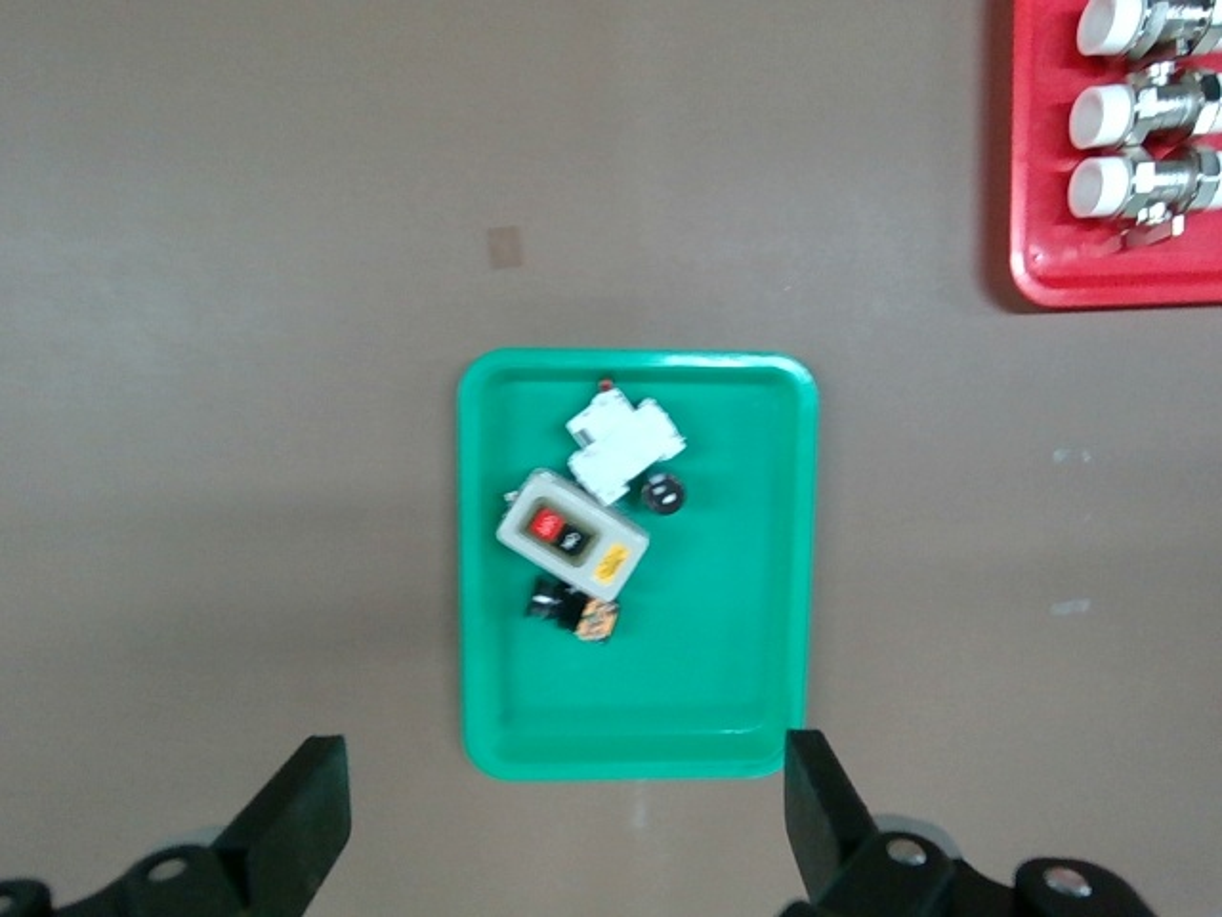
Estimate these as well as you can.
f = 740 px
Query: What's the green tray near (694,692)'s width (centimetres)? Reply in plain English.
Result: roughly 26.3 centimetres
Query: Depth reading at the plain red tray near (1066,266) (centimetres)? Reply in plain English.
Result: 56.6 centimetres, roughly.
